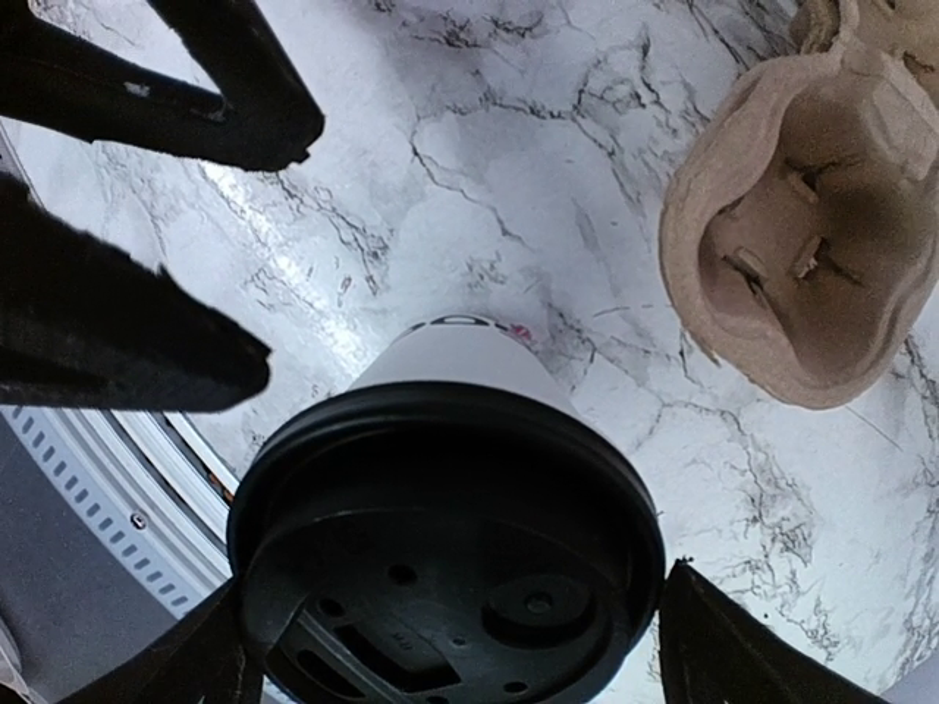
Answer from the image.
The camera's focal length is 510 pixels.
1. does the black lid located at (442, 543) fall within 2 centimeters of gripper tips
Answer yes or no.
no
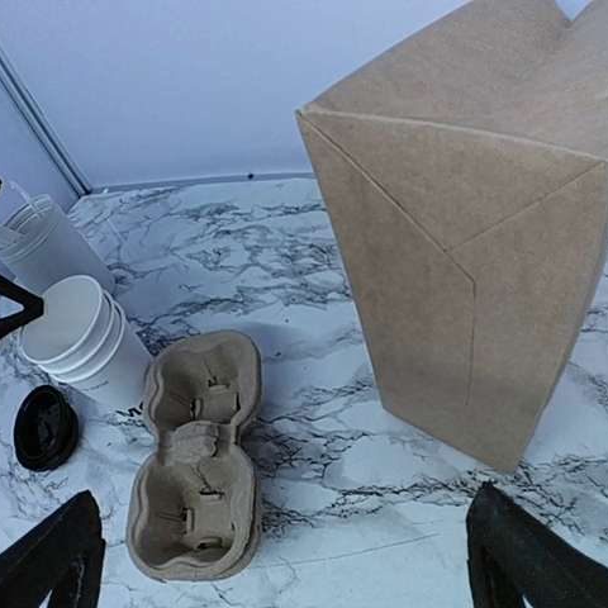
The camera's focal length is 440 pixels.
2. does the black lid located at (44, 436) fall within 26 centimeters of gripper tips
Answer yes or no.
no
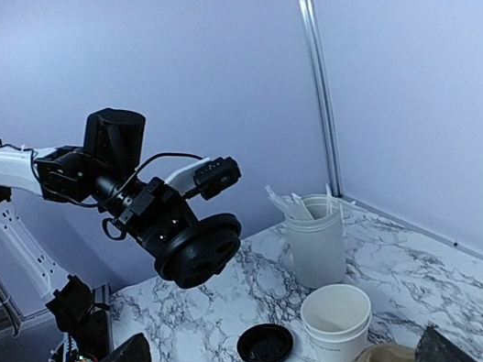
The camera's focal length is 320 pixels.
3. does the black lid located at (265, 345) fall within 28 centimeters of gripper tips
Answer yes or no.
no
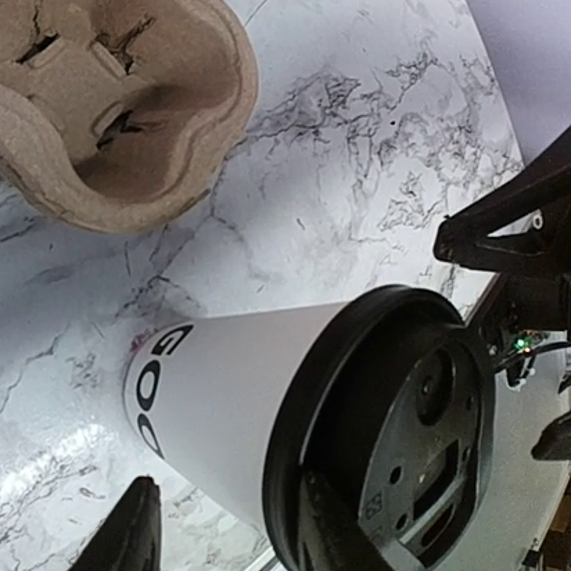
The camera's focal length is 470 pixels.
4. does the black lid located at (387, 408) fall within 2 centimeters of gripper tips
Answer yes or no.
no
